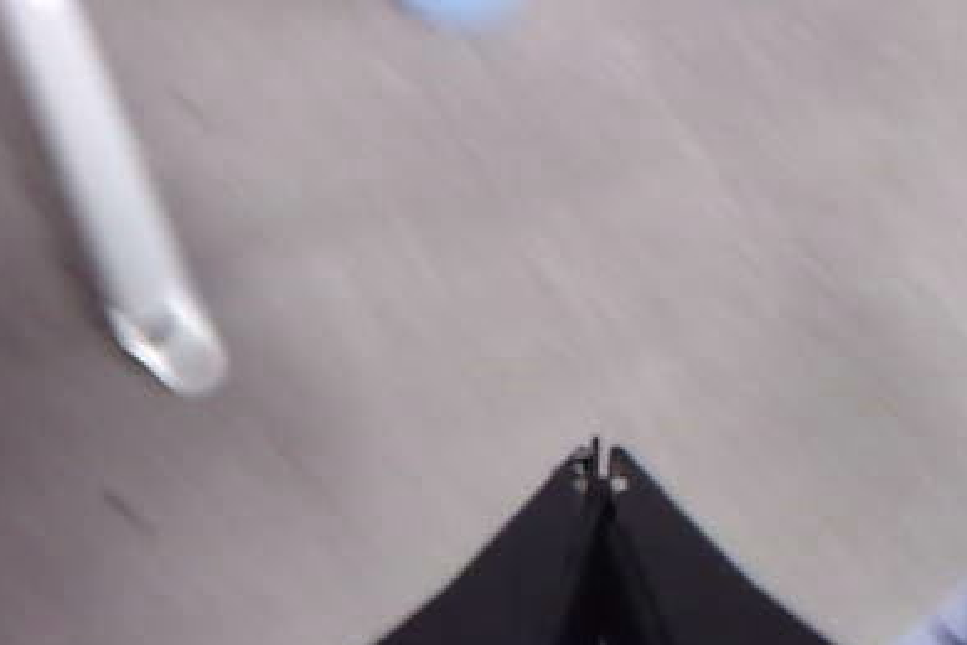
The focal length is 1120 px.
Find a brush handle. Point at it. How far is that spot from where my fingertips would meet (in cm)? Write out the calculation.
Where the fingertips would meet: pixel (598, 487), depth ≈ 13.3 cm
Brush handle: pixel (159, 321), depth ≈ 31.4 cm
Ahead = object depth − fingertip depth = 31.4 − 13.3 = 18.1 cm
Right of the fingertips ≈ -12.2 cm
Down from the fingertips ≈ -1.0 cm
Distance = √(ahead² + right² + down²) = √(18.1² + (-12.2)² + (-1.0)²) = 21.9 cm
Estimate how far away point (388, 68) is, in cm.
37.9
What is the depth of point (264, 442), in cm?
31.7
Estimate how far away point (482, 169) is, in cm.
37.5
